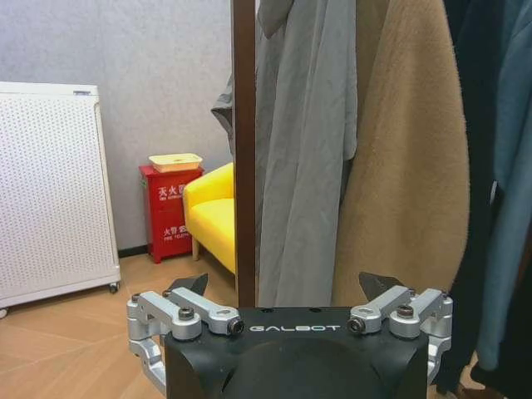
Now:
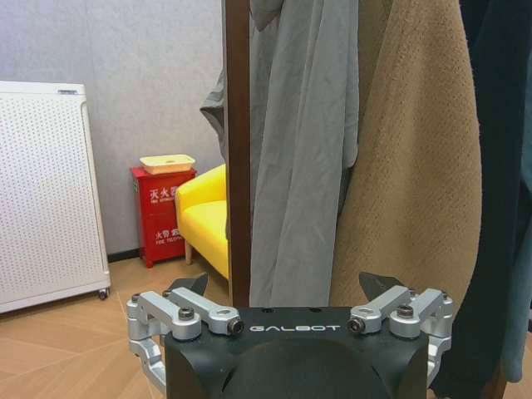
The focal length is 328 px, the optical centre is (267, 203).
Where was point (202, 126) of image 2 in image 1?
[210, 126]
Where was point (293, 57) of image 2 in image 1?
[298, 61]
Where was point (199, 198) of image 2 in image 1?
[207, 196]
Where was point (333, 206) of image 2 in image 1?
[334, 193]
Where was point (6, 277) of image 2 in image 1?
[22, 270]
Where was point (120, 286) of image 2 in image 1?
[130, 281]
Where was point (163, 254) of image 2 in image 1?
[171, 250]
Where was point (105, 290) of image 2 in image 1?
[115, 284]
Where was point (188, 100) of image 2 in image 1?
[196, 100]
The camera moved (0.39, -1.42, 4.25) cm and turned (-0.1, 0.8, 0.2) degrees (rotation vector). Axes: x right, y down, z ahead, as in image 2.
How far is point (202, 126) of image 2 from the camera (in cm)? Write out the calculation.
Match in image 1: (210, 126)
Lens distortion: small
With the camera's turn undone = (210, 126) rotated by (0.1, -0.8, -0.2) degrees = (205, 125)
Disparity in x = 205 − 202 = 3 px, too small to triangulate
Estimated depth ≈ 208.2 cm
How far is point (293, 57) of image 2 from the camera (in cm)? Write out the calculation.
Match in image 1: (298, 61)
Lens distortion: small
With the camera's turn undone = (298, 61) rotated by (0.1, -0.8, -0.2) degrees = (293, 60)
Disparity in y = 60 − 57 = 3 px, too small to triangulate
Estimated depth ≈ 38.4 cm
